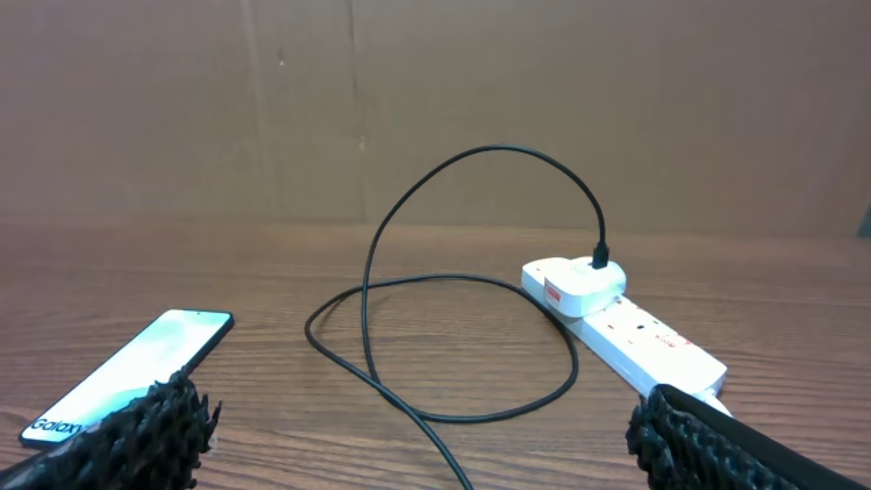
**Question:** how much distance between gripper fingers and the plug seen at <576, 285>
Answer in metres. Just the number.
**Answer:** 0.315

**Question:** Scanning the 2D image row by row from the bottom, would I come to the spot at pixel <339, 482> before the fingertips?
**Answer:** yes

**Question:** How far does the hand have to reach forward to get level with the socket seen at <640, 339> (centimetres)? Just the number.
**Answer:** 22.0

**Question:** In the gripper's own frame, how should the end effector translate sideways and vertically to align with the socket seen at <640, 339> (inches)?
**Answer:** 6.6 to the right / 5.8 down

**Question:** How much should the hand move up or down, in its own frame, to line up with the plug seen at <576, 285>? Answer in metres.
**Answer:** 0.121 down

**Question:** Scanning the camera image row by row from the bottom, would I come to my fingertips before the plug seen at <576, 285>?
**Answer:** yes

